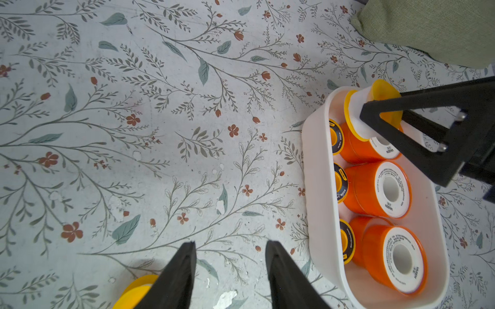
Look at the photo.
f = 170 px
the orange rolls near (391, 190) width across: 7.7 centimetres
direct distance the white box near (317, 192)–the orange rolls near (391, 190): 10.6 centimetres
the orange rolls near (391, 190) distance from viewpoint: 22.8 centimetres
